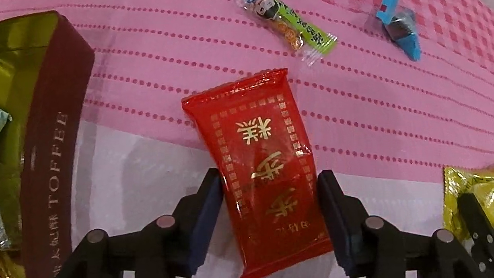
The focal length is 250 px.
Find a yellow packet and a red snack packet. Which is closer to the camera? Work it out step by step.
Yellow packet: pixel (455, 183), depth ≈ 15.4 cm
Red snack packet: pixel (250, 125), depth ≈ 11.9 cm
Compare the depths: 11.9 < 15.4
Closer to the camera: red snack packet
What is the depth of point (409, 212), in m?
0.144
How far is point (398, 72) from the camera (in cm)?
17.7
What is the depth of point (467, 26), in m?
0.218
